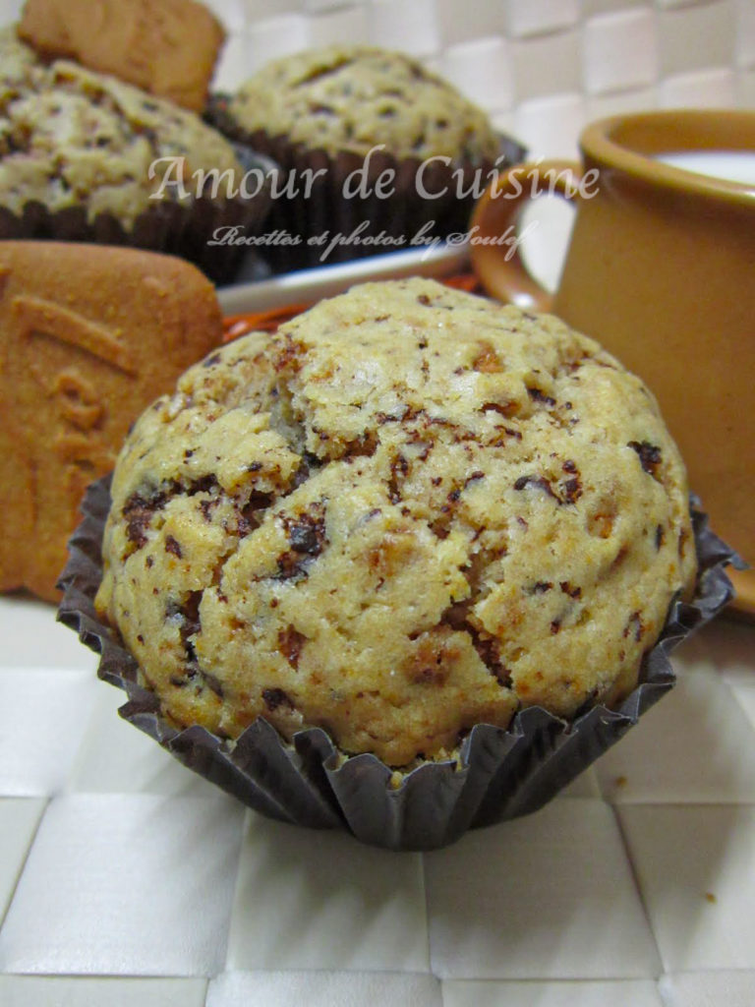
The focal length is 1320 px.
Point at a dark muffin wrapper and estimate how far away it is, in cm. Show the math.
Location: (365, 779)
Edge pixels: (123, 713), (621, 733)
Apparent span = sqrt((621 - 123)^2 + (733 - 713)^2) = 498 px
True span: about 6.1 cm
Distance from the camera = focal length * true span / apparent span = 1320 * 6.1 / 498 = 16.2 cm
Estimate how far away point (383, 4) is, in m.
0.318
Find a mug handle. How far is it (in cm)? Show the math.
Location: (503, 220)
Edge pixels: (495, 295), (534, 162)
Apparent span = sqrt((534 - 495)^2 + (295 - 162)^2) = 139 px
True span: about 2.4 cm
Distance from the camera = focal length * true span / apparent span = 1320 * 2.4 / 139 = 22.8 cm
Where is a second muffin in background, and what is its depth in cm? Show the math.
Location: (368, 136)
Edge pixels: (213, 112), (509, 163)
Apparent span = sqrt((509 - 213)^2 + (163 - 112)^2) = 300 px
True span: about 5.9 cm
Distance from the camera = focal length * true span / apparent span = 1320 * 5.9 / 300 = 26.0 cm
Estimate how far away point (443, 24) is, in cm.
31.8
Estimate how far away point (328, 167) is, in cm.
25.5
